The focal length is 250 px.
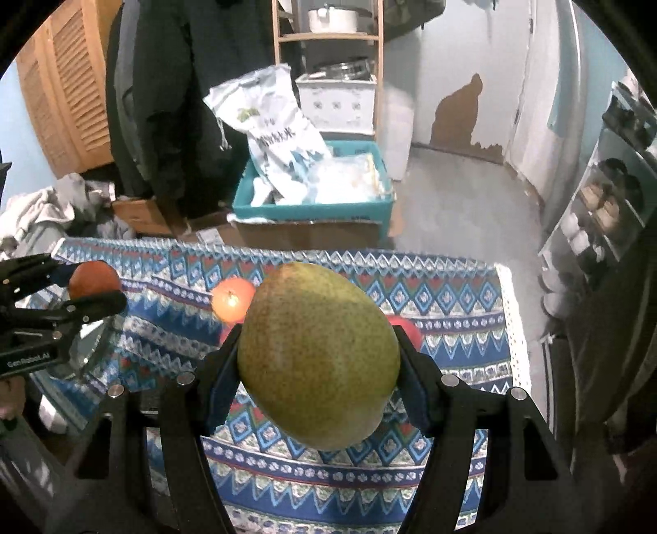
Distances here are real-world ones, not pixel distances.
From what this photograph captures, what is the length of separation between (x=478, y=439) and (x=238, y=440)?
11.55 inches

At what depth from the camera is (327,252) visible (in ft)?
1.247

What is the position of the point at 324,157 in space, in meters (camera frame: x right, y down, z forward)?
(0.017, -0.279, 0.610)

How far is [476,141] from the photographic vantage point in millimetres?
1259

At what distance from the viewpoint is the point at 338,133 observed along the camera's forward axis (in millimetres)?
671

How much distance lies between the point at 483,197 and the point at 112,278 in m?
1.417

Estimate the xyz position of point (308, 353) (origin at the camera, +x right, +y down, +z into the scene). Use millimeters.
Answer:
(-3, 28, 79)

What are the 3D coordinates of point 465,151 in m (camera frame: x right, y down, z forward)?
(0.965, -0.750, 1.338)

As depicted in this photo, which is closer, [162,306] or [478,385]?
[478,385]

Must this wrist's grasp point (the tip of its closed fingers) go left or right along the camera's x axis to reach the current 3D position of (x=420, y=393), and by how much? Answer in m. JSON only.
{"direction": "right", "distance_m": 0.033}

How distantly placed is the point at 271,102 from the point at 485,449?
76.2 centimetres

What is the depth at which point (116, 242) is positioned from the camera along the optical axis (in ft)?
1.459

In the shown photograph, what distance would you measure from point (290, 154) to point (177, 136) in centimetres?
31.1

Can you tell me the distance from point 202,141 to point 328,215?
0.423 meters

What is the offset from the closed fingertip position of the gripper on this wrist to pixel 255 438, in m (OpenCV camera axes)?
(-0.075, 0.169, 0.115)

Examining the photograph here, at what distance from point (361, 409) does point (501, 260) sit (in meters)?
1.044

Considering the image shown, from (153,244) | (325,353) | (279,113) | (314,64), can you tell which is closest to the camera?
(325,353)

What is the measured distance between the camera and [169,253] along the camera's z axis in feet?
1.280

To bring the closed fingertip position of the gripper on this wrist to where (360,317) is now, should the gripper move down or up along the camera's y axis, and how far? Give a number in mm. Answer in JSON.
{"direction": "up", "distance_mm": 18}

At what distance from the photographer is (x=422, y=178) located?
3.836ft

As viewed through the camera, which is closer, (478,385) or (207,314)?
(478,385)

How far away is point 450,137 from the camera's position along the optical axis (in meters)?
1.296

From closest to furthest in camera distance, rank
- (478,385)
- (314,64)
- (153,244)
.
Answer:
(478,385), (153,244), (314,64)

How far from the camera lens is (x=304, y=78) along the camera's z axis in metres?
0.590

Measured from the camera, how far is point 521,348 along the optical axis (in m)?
0.253

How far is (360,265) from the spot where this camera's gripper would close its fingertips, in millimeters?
250

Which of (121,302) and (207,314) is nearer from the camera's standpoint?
(121,302)
